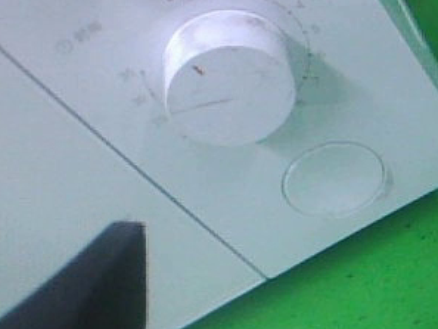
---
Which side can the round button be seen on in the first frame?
right
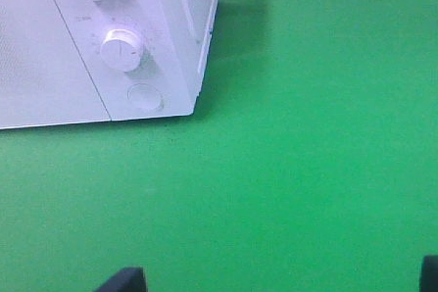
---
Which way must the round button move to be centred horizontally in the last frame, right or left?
right
